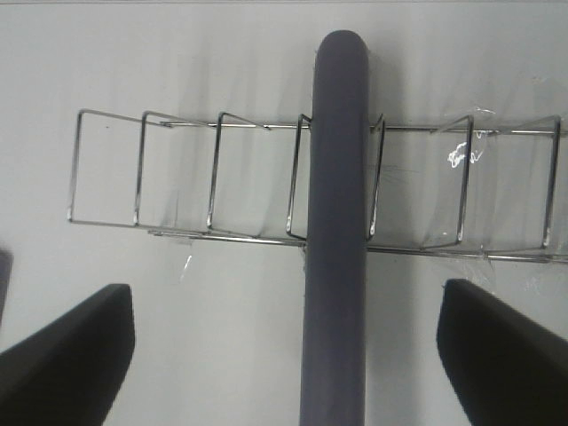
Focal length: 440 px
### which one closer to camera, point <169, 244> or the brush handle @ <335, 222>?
The brush handle @ <335, 222>.

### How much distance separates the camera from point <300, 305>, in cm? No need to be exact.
Roughly 30 cm.

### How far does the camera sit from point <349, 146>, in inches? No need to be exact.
Roughly 9 in.

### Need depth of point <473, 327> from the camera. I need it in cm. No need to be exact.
Roughly 10 cm.

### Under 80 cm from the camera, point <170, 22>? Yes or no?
Yes.

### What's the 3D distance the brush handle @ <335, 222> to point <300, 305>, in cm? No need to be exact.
Roughly 10 cm.

